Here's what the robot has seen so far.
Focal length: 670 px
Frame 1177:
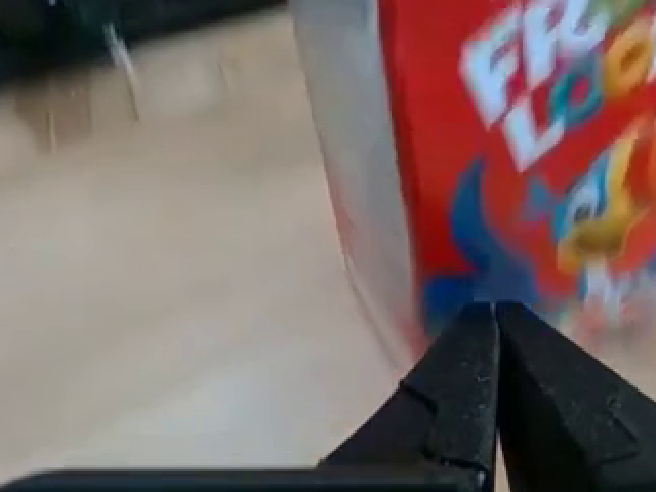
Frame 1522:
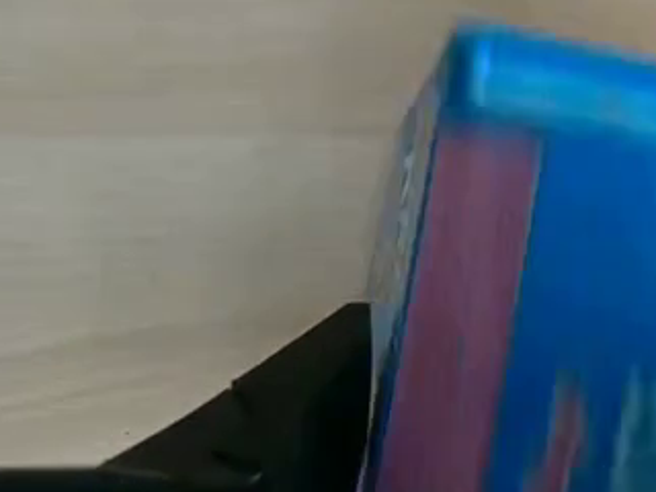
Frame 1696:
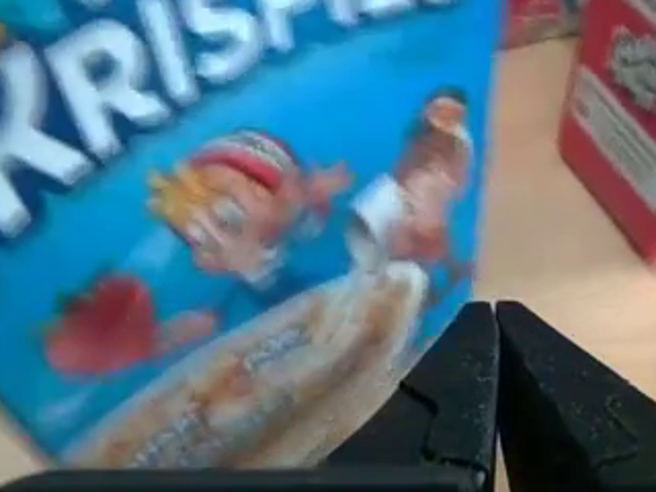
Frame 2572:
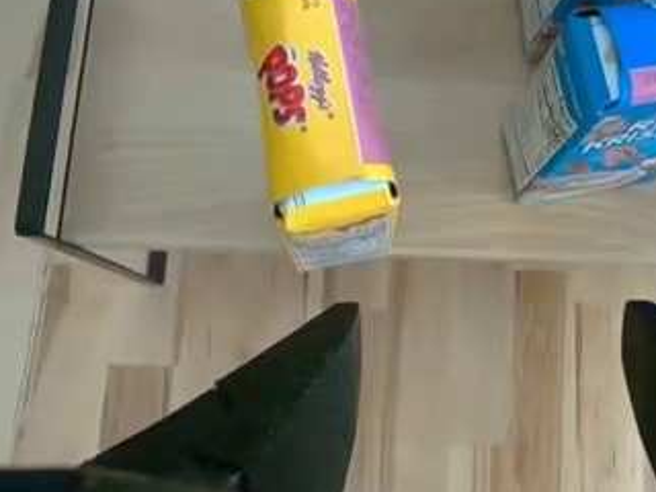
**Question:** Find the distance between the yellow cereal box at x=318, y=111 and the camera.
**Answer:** About 19.0 centimetres

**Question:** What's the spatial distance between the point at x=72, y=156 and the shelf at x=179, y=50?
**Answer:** About 7.0 centimetres

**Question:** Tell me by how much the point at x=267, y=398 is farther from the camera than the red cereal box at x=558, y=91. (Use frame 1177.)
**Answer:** About 7.7 centimetres

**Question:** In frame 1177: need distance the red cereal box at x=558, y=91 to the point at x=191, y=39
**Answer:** About 48.9 centimetres

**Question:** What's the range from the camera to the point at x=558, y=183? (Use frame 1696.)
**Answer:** About 15.8 centimetres

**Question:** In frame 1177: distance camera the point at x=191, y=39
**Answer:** About 53.5 centimetres

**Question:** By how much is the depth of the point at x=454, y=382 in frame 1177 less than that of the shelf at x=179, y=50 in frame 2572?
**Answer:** 26.0 centimetres

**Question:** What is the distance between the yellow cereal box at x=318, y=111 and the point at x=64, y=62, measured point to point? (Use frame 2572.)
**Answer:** About 16.1 centimetres

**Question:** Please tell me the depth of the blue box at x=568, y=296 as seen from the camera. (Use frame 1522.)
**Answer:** About 6.2 centimetres

